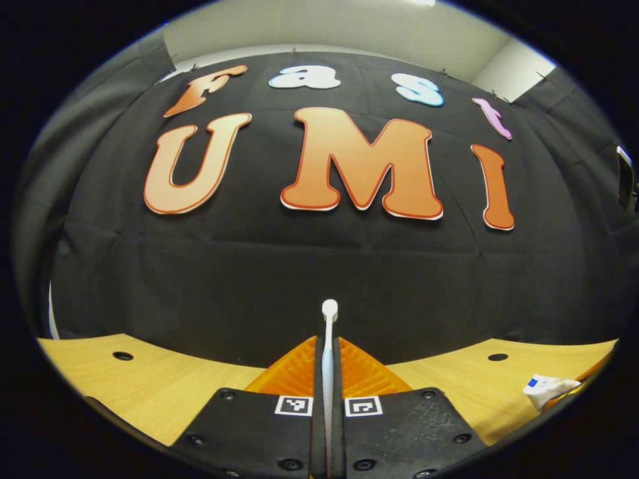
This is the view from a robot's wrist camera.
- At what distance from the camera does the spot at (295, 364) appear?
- 0.098 m
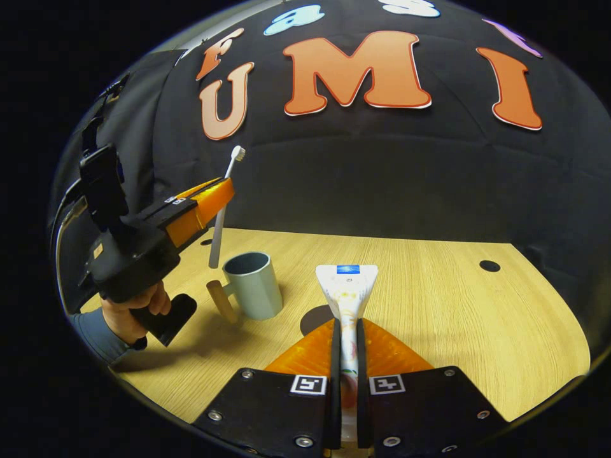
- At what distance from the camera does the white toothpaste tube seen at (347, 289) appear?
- 0.139 m
